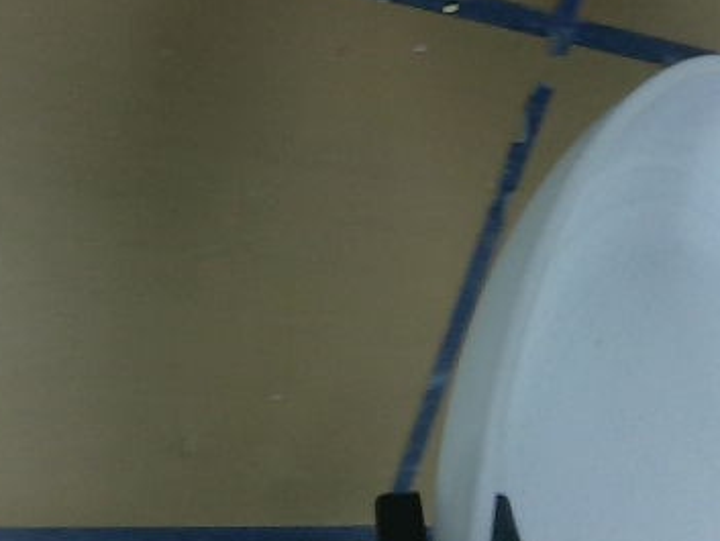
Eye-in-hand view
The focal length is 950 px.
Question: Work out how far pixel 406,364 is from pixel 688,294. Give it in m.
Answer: 0.189

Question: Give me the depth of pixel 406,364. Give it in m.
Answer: 0.414

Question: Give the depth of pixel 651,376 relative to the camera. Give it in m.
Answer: 0.241

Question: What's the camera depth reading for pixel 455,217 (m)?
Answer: 0.390

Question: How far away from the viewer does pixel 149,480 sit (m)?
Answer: 0.392

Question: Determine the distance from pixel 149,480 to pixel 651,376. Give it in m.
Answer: 0.228

